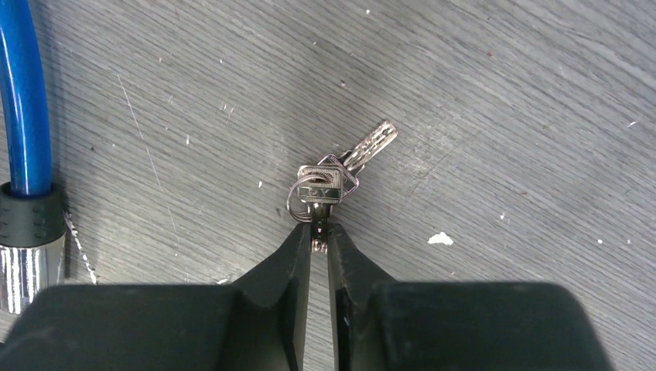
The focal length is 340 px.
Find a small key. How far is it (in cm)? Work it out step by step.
Position in the image: (351, 161)
Opposite edges: (341, 172), (397, 134)
Size in the image = √((397 − 341)² + (172 − 134)²) = 68 px
True size ≈ 2.7 cm
Distance from the camera = focal length × true size / size in the image = 340 × 2.7 / 68 = 13.5 cm
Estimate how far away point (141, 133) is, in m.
0.138
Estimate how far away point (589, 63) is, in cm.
11.6
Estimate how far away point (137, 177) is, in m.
0.146
